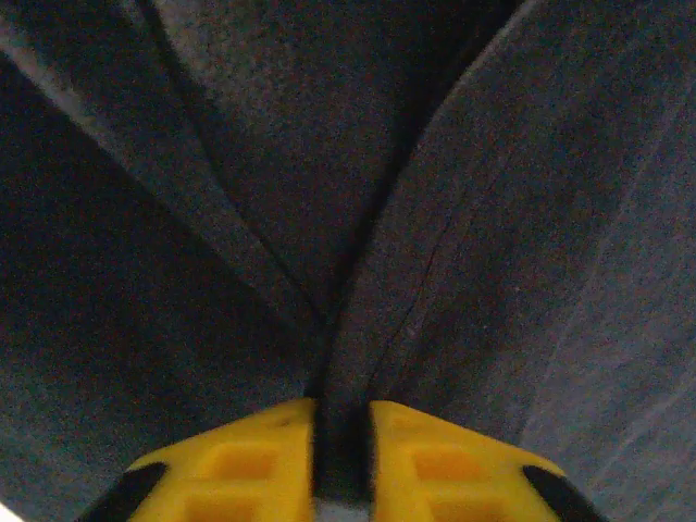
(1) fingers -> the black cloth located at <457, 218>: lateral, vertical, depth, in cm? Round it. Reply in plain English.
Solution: The arm brings its fingertips to the black cloth located at <457, 218> by translating the gripper 3 centimeters right, 4 centimeters up and 3 centimeters forward.
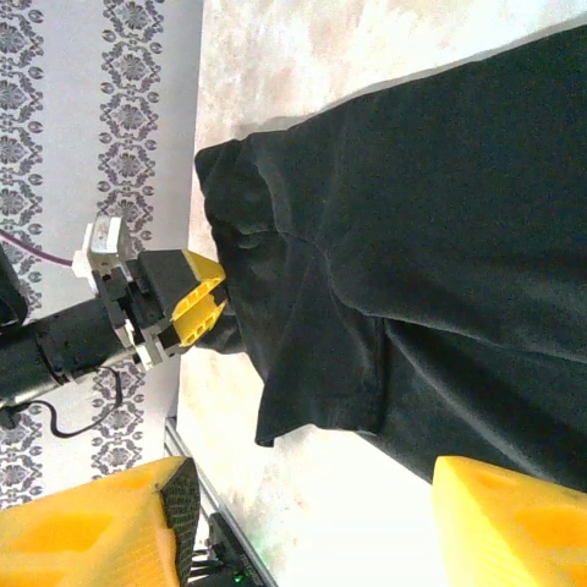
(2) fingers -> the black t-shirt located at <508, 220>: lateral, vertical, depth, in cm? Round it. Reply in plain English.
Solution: The arm brings its fingertips to the black t-shirt located at <508, 220> by translating the gripper 9 centimeters right, 1 centimeter up and 15 centimeters forward.
